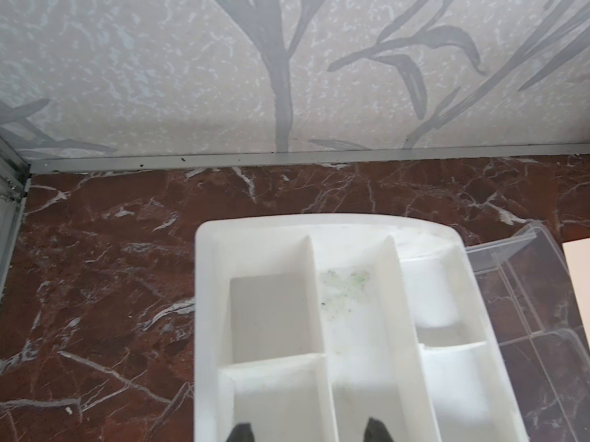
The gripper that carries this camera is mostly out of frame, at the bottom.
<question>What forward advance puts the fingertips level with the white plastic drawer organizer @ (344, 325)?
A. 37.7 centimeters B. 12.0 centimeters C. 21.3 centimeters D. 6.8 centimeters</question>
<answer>B. 12.0 centimeters</answer>
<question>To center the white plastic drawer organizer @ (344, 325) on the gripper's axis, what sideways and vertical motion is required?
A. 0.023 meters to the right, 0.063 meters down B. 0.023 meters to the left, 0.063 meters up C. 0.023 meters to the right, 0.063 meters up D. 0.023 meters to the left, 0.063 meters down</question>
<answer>A. 0.023 meters to the right, 0.063 meters down</answer>
